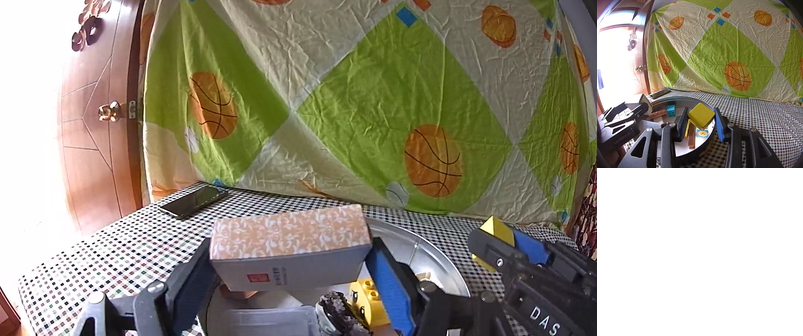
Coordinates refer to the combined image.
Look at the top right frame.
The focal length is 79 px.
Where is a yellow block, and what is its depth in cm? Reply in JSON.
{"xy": [701, 116], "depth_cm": 10.4}
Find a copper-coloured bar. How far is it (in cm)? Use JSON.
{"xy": [657, 114], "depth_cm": 24.9}
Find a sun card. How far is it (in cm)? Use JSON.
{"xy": [702, 133], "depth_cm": 18.9}
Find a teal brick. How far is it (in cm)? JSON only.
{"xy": [671, 111], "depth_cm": 28.3}
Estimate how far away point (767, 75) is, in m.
0.310
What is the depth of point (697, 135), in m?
0.211
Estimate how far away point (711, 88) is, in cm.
49.7
